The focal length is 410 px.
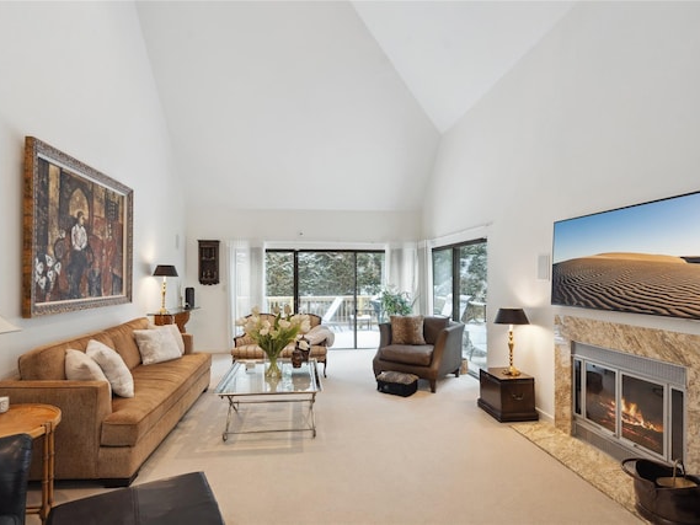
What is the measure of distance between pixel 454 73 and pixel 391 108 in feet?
4.17

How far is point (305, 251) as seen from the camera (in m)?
7.50

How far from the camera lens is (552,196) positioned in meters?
3.85

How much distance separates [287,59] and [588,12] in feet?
11.6

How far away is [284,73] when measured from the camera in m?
5.62

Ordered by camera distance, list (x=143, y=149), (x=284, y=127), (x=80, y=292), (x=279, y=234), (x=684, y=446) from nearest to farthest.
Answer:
(x=684, y=446)
(x=80, y=292)
(x=143, y=149)
(x=284, y=127)
(x=279, y=234)

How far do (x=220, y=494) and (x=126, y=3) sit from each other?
202 inches

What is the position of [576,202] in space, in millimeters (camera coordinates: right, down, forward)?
(1902, -508, 3543)

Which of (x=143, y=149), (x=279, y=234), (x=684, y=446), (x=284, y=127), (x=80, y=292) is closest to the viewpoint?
(x=684, y=446)

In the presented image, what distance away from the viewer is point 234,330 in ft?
23.2

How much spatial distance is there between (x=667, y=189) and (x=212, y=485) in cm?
354

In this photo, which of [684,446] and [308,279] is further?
[308,279]

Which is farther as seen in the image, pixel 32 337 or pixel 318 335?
pixel 318 335

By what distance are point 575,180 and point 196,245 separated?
581cm

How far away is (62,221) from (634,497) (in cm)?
455

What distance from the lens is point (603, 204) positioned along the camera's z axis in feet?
10.7

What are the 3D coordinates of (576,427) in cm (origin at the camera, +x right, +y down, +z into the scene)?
(196, 143, 364)

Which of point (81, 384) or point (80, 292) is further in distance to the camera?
point (80, 292)

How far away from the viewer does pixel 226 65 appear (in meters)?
5.48

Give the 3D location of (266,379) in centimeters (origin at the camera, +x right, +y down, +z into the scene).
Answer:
(-79, 110, 385)

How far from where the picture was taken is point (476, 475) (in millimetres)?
2883

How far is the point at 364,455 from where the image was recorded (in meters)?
3.17

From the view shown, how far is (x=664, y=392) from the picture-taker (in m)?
2.78
